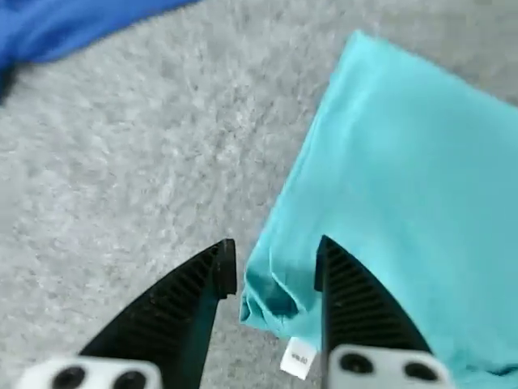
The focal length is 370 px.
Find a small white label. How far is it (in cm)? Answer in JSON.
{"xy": [299, 356], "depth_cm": 19.9}
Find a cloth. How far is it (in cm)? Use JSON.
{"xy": [267, 296], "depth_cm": 17.5}
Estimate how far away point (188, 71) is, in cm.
15.6
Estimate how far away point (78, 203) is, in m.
0.174
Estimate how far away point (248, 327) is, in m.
0.199
